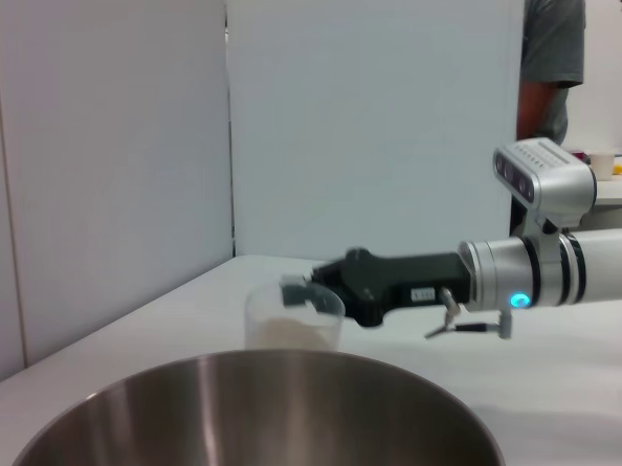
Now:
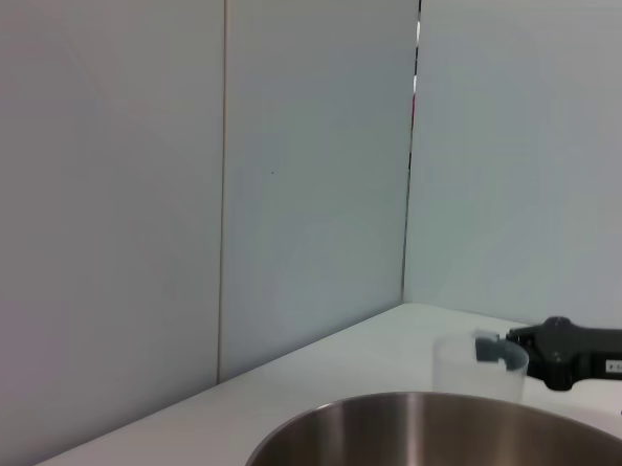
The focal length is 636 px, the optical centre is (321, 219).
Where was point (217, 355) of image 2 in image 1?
[16, 340]
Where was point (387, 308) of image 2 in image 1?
[216, 263]
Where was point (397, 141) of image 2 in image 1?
[208, 92]
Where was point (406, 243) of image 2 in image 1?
[231, 196]
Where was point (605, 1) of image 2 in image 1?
out of view
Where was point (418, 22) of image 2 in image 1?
out of view
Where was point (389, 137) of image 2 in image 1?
[198, 88]
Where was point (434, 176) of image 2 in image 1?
[251, 125]
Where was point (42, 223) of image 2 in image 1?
out of view
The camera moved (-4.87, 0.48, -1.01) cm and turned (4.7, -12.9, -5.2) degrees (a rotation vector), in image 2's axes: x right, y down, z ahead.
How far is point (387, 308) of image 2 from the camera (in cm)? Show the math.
In image 1: (216, 263)
Lens distortion: small
Corrected for the turn = (216, 263) rotated by (-4.7, 12.9, 5.2) degrees = (354, 312)
Parallax in x = 354 - 387 = -33 px
Pixels from centre = 354 - 321 = 33 px
Depth = (focal length * move right - pixels from centre * move ahead) / parallax = (636 * (-4.87) - 33 * (-1.01)) / (-33) = (-3097.32 - (-33.33)) / (-33) = -3063.99 / (-33) = 92.8 cm
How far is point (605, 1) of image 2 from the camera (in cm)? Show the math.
In image 1: out of view, so can't triangulate
Depth by eye ≈ 78.8 cm
